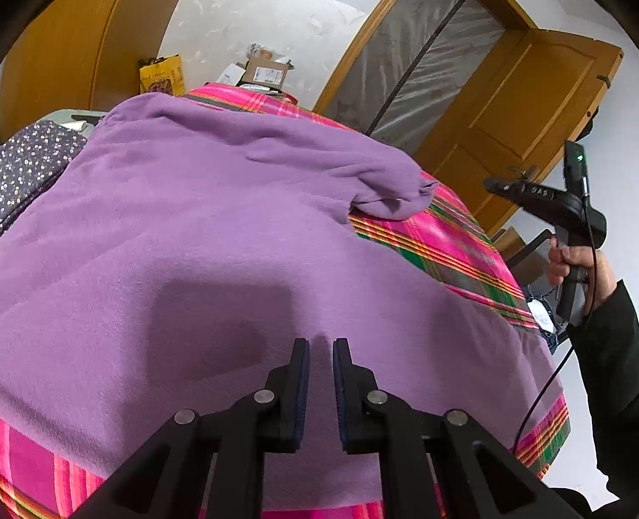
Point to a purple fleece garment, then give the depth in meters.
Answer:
[224,235], 0.154 meters

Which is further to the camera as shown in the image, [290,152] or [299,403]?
[290,152]

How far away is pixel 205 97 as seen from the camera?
34.4 centimetres

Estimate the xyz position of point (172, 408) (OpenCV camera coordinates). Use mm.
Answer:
(-60, 59, 80)

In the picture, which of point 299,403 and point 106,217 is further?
point 106,217

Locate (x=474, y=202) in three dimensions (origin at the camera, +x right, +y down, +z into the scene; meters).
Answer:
(0.730, -0.281, 1.053)

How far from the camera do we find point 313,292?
0.513 ft

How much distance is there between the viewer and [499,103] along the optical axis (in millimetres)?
982

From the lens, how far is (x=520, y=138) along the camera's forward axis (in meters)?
0.83

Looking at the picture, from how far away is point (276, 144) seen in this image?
245 mm

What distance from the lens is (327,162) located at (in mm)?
255

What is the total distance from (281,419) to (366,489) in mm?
77

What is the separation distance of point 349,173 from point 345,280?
0.448 ft

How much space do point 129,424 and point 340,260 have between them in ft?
0.53

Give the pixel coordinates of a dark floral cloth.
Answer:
[21,175]

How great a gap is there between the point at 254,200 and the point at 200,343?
118 mm

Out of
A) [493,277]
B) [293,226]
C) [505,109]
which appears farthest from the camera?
[505,109]

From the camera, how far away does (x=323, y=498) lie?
78mm

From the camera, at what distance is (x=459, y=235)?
1.415 feet
